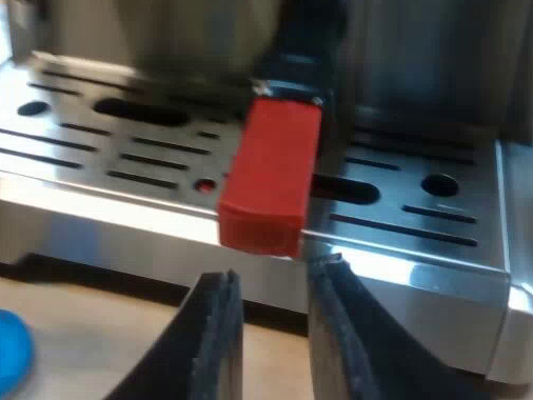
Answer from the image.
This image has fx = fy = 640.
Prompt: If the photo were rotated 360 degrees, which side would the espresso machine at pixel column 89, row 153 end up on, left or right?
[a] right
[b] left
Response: [b] left

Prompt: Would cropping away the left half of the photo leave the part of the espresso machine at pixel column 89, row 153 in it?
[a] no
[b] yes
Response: [a] no

